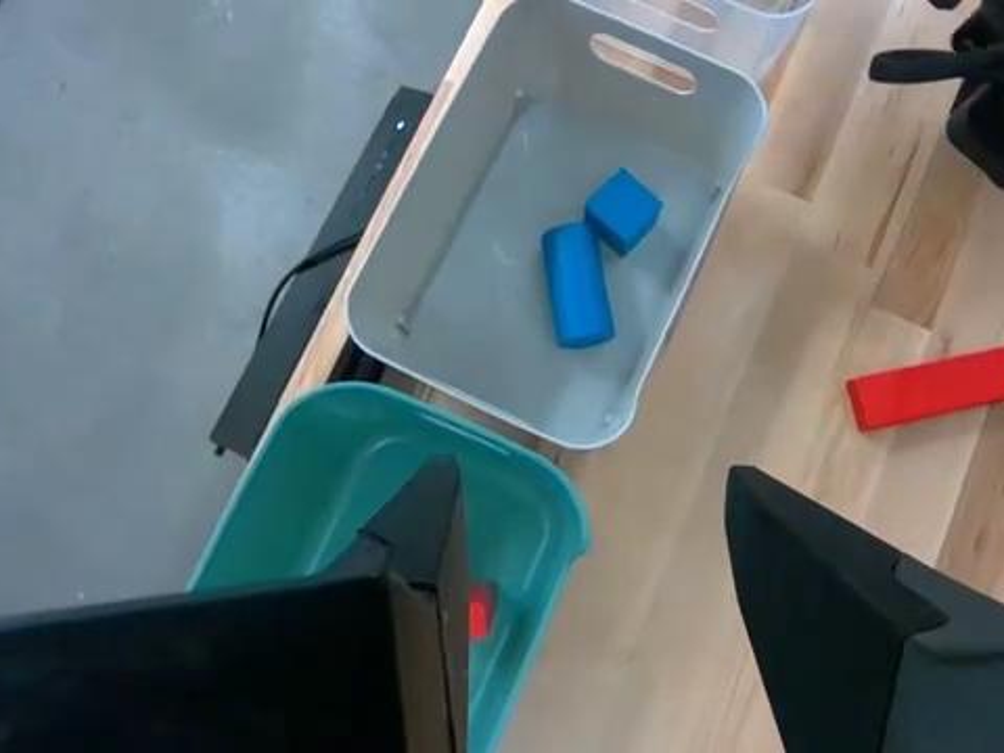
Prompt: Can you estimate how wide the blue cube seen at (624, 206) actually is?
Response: 35 mm

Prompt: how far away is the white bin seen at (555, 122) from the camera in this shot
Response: 391 mm

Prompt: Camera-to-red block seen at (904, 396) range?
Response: 361 mm

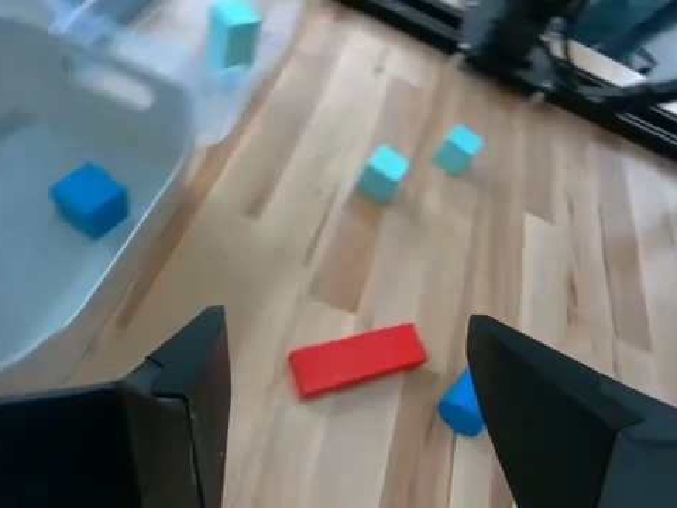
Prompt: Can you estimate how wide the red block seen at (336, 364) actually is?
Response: 28 mm

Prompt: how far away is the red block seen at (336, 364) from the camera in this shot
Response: 286 mm

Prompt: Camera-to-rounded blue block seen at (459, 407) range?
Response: 288 mm

